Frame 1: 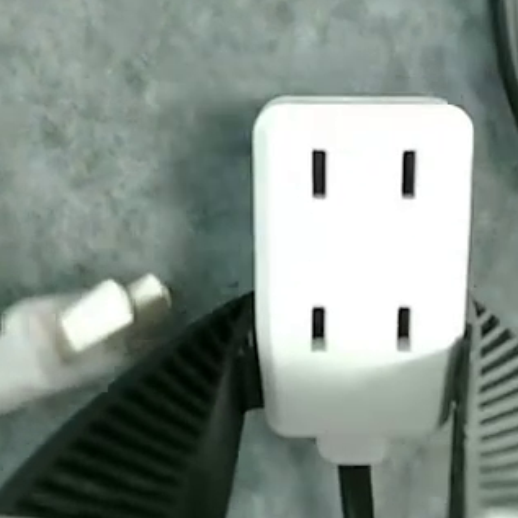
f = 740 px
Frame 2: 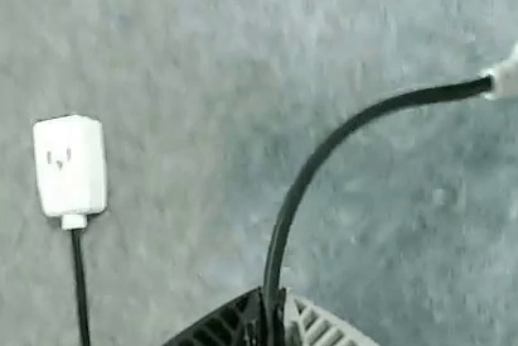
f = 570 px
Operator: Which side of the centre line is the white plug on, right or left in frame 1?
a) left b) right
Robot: b) right
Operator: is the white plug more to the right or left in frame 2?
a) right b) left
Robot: b) left
